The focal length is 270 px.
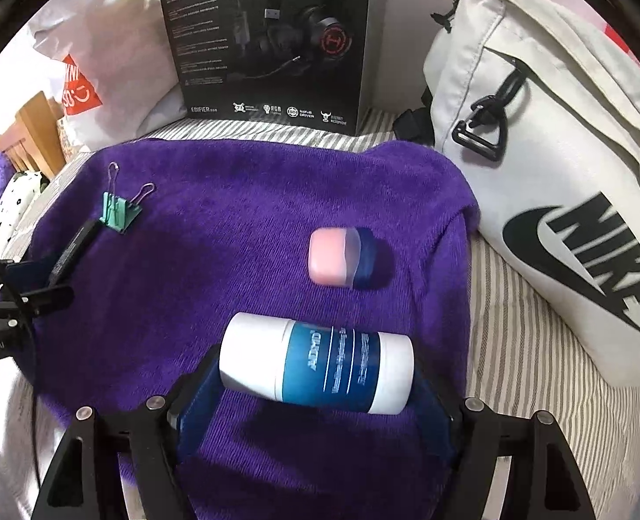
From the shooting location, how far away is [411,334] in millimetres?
132

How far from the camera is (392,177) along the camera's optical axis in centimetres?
16.2

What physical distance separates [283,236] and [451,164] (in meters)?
0.117

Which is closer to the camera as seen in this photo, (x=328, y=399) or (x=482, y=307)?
(x=328, y=399)

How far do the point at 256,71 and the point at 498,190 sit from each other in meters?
0.232

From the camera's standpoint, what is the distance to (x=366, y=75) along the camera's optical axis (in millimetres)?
204

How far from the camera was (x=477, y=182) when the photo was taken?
0.472 feet

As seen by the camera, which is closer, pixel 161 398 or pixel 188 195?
pixel 161 398

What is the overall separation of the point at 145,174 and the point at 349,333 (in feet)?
0.718

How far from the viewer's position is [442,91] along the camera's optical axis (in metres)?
0.143

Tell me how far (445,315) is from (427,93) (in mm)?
259

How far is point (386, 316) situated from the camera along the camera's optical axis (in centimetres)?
13.9

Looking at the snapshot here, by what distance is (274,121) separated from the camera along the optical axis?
10.20 inches

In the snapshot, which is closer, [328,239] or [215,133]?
[328,239]

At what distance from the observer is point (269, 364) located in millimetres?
90

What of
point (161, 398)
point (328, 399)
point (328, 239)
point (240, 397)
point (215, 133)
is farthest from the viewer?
point (215, 133)

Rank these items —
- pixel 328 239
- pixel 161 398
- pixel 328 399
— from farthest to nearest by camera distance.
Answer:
pixel 328 239
pixel 328 399
pixel 161 398

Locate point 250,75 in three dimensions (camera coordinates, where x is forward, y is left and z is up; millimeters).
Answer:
(215, 67, 185)

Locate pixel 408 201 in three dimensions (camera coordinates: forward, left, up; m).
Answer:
(0.162, -0.056, 0.037)

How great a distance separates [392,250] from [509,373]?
109mm

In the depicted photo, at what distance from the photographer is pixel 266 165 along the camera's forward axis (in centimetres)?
17.7

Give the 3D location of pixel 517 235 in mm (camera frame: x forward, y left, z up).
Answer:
(136, -124, 18)

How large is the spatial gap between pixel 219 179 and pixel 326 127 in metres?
0.125
